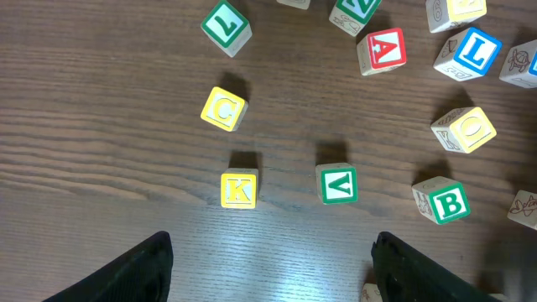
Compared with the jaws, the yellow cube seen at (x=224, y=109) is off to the left.
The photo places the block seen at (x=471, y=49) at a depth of 0.220 m.
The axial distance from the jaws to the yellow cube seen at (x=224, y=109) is 0.151 m.
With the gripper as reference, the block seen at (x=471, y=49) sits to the right.
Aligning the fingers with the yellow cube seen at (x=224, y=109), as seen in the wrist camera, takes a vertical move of 0.003 m up.
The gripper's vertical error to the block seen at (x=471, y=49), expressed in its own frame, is 0.050 m up.
